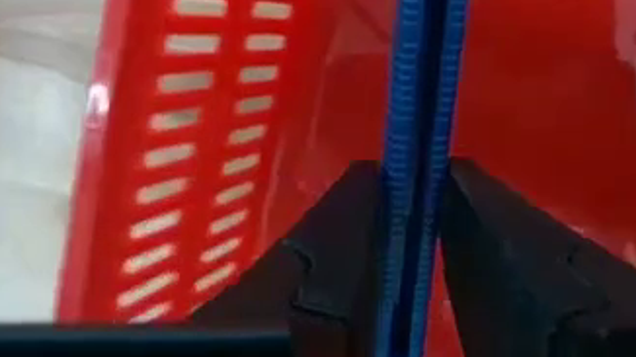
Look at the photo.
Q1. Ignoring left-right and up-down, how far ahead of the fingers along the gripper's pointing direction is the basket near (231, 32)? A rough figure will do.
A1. 3 cm

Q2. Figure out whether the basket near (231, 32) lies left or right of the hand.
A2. Left

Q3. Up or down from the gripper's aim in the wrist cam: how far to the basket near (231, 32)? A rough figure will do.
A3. Up by 2 cm

